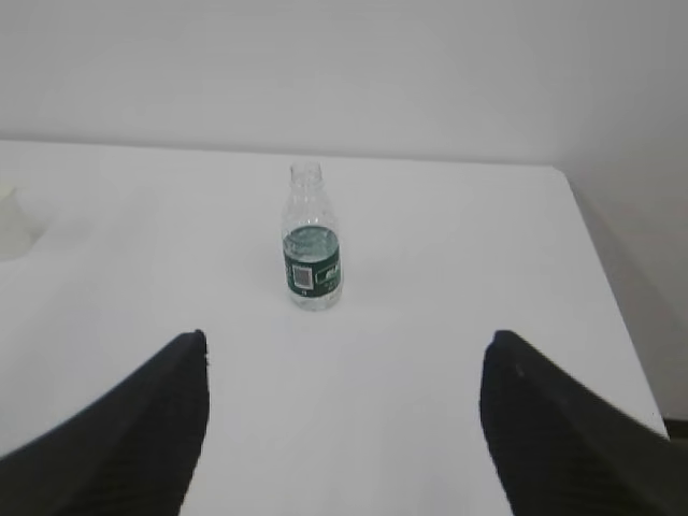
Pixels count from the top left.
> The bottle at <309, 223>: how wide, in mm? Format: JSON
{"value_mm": 54}
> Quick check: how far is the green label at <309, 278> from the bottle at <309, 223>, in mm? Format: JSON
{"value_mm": 61}
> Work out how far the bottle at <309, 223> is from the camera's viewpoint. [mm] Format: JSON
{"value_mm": 518}
